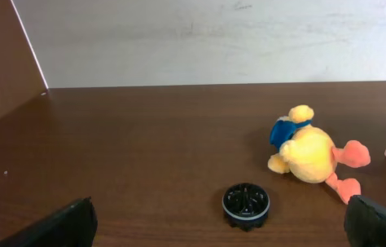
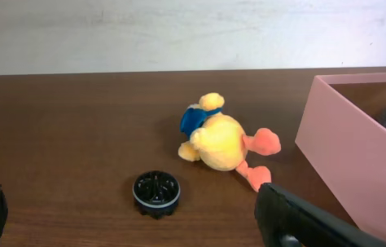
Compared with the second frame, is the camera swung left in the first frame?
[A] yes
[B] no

A

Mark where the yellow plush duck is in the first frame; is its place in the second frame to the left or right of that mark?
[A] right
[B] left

B

